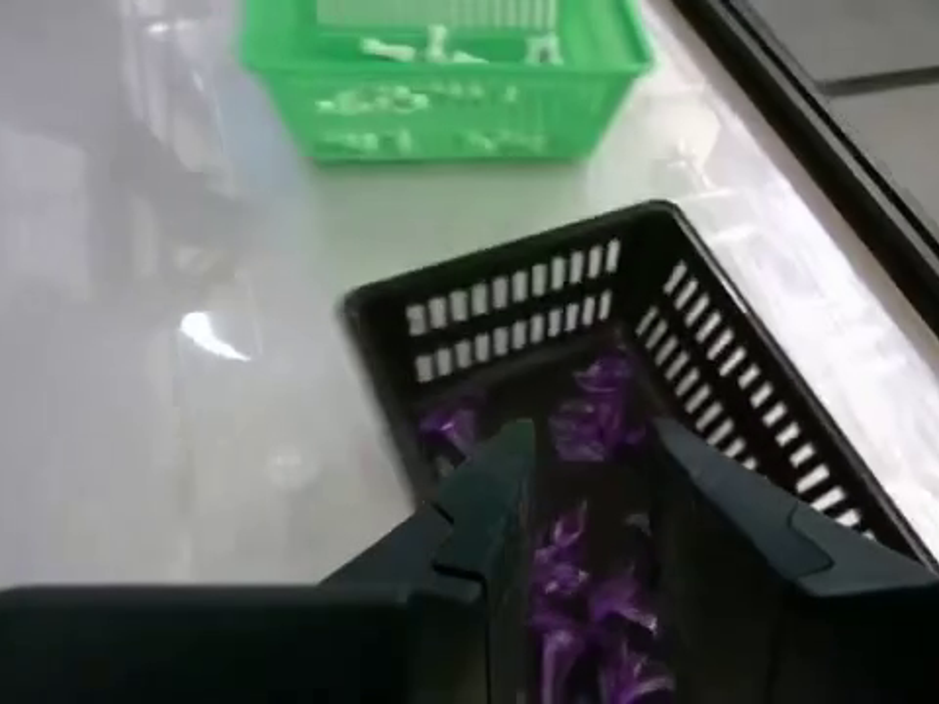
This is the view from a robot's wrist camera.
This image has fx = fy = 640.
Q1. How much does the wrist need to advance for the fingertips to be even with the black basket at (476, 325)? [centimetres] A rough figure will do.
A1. 10 centimetres from the fingertips.

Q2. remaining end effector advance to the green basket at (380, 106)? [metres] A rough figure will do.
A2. 0.17 metres or so.

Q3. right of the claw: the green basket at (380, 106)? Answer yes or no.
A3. No.

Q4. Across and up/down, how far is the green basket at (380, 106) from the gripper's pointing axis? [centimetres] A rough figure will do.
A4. Move the gripper 7 centimetres left and 6 centimetres up.

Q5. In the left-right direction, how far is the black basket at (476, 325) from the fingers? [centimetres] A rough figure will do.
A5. About 3 centimetres left.

